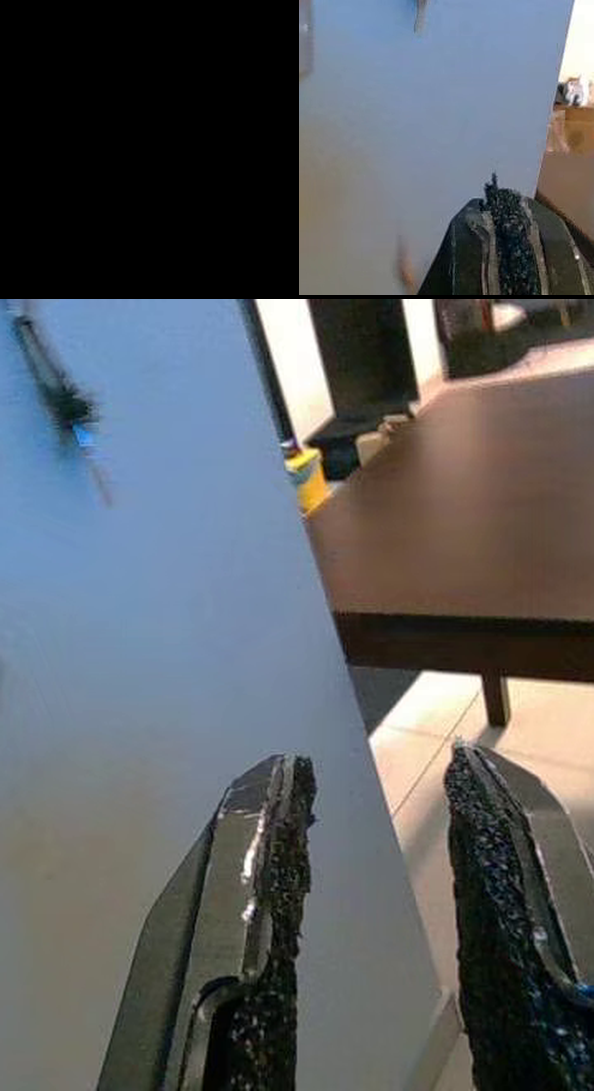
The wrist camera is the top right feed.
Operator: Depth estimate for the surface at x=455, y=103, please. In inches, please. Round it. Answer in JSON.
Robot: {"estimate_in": 19}
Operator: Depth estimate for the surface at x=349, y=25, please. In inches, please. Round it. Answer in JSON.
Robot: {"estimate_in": 17}
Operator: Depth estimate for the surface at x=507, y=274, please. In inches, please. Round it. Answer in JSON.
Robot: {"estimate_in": 3}
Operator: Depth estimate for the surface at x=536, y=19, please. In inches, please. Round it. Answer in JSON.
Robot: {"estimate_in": 19}
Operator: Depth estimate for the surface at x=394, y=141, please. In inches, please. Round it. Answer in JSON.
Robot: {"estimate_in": 19}
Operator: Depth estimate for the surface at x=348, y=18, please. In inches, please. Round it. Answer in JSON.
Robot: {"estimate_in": 17}
